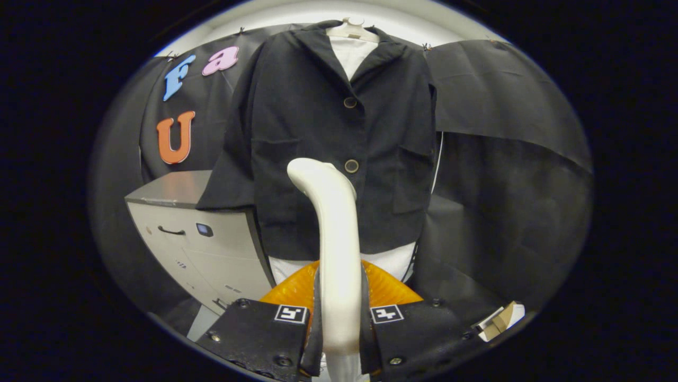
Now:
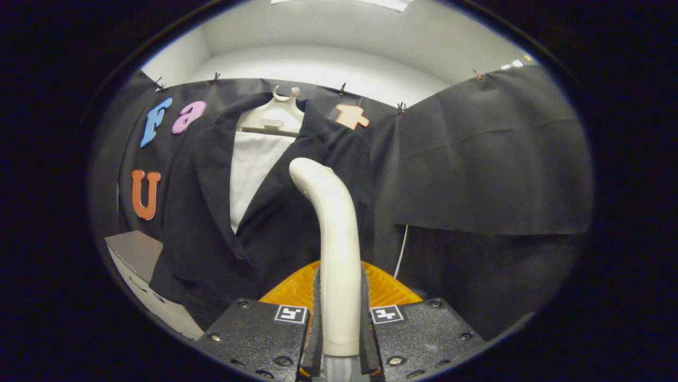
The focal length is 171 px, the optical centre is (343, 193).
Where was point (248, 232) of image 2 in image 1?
[360, 88]
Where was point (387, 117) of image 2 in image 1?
[415, 50]
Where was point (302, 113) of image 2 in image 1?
[371, 33]
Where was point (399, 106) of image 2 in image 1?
[424, 45]
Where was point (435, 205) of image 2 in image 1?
[467, 116]
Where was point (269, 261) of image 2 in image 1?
[378, 110]
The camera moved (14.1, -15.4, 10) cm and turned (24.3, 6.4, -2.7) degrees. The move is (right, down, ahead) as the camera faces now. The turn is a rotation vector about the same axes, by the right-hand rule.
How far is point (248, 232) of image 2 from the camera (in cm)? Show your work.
Same point in image 1: (360, 88)
Lens distortion: too large to triangulate
Estimated depth ≈ 21.0 cm
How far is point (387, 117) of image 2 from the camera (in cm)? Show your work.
Same point in image 1: (415, 50)
Lens distortion: too large to triangulate
Estimated depth ≈ 92.8 cm
